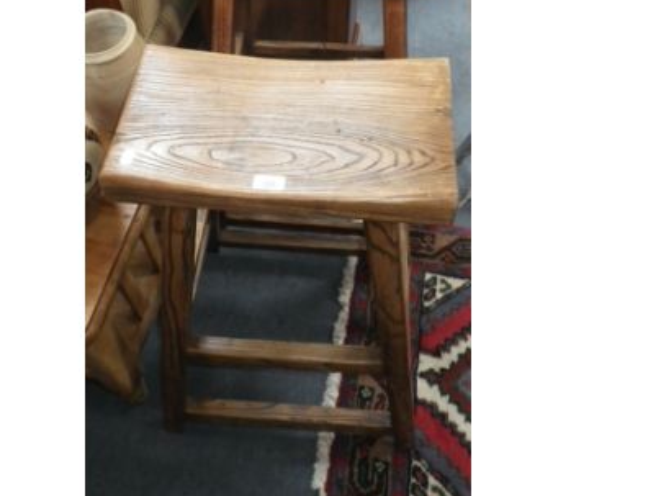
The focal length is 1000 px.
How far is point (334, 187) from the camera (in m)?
1.165
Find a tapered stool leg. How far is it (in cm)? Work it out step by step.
Pixel: (175, 308)
Edge pixels: (170, 429), (179, 208)
Size in the image = √((179 - 170)² + (429 - 208)²) = 221 px
Real size ≈ 32.2 cm
Depth = focal length × real size / size in the image = 1000 × 32.2 / 221 = 145.7 cm
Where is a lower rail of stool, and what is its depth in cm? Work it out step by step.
Pixel: (290, 416)
Edge pixels: (185, 408), (390, 424)
Size in the image = √((390 - 185)² + (424 - 408)²) = 206 px
Real size ≈ 32.9 cm
Depth = focal length × real size / size in the image = 1000 × 32.9 / 206 = 159.7 cm
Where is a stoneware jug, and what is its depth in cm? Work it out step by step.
Pixel: (110, 64)
Edge pixels: (105, 133), (113, 10)
Size in the image = √((113 - 105)² + (133 - 10)²) = 123 px
Real size ≈ 19.1 cm
Depth = focal length × real size / size in the image = 1000 × 19.1 / 123 = 155.3 cm
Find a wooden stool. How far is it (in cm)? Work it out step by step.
Pixel: (293, 174)
Edge pixels: (264, 59), (326, 429)
Size in the image = √((326 - 264)² + (429 - 59)²) = 375 px
Real size ≈ 46.3 cm
Depth = focal length × real size / size in the image = 1000 × 46.3 / 375 = 123.5 cm
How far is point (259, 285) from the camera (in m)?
1.963
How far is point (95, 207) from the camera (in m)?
1.575
